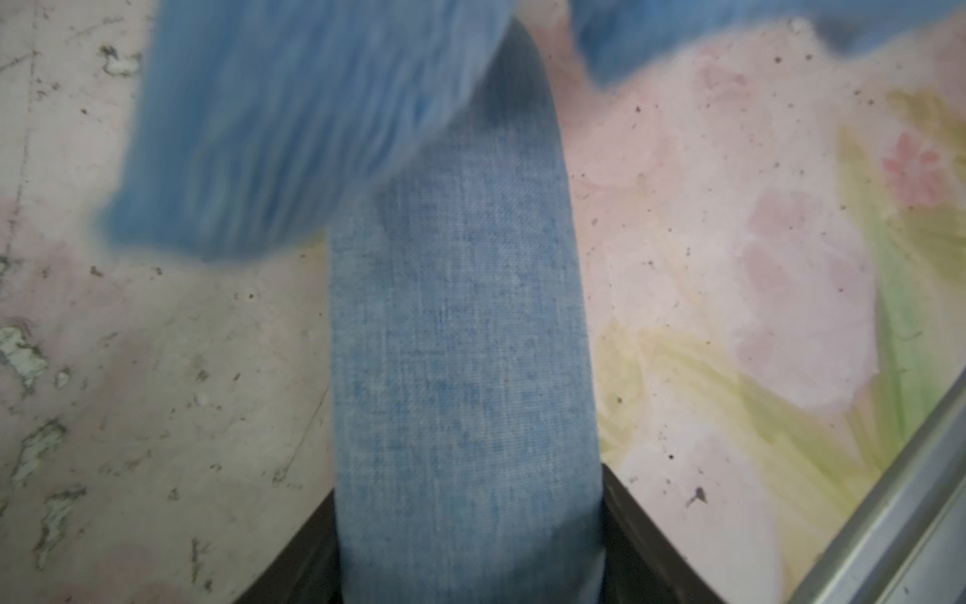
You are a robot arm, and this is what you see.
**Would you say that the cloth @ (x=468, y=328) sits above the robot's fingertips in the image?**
Yes.

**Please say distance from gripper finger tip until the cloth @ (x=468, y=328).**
Around 0.051 m to the cloth @ (x=468, y=328).

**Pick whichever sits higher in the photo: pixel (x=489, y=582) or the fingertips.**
The fingertips are higher in the photo.

